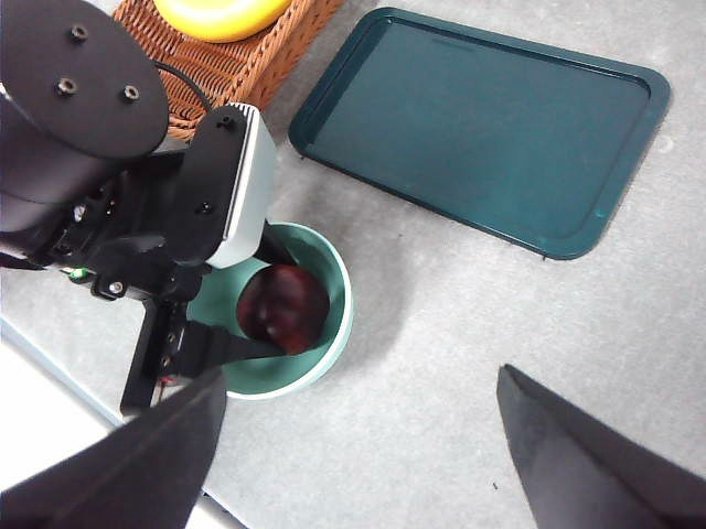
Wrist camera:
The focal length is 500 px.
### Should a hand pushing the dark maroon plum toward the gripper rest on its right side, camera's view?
No.

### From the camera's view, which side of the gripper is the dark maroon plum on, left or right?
Left.

